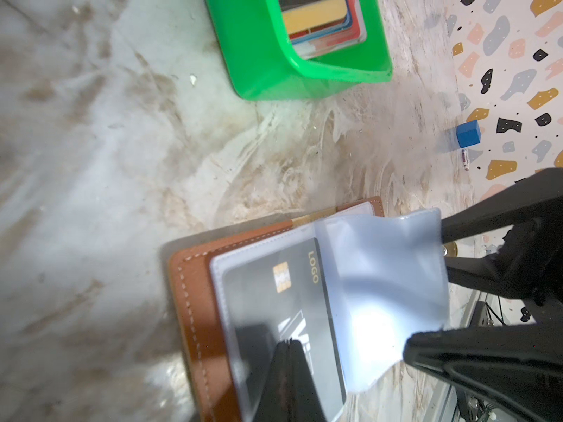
What's farther from the viewpoint: the spot at pixel x=65, y=67 or the spot at pixel x=526, y=208? Format: JSON -> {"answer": "spot at pixel x=526, y=208"}
At what distance from the camera does the spot at pixel x=116, y=314 appear, in meters? Format: JSON -> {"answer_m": 0.073}
Give the depth of the spot at pixel x=104, y=83 relative to the camera. (Unit: meters) Format: JSON -> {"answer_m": 0.079}
What is the depth value of the spot at pixel x=76, y=249, in meters? Format: JSON -> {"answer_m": 0.069}
The spot at pixel x=526, y=208 and the spot at pixel x=311, y=278: distance, in meters? Format: JSON -> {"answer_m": 0.099}
Please report the distance between the lens and the spot at pixel x=189, y=65. (Unit: meters) Format: JSON -> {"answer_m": 0.100}
What's the z-distance of the spot at pixel x=311, y=278 from the camera, in meters? Format: JSON -> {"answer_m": 0.115}
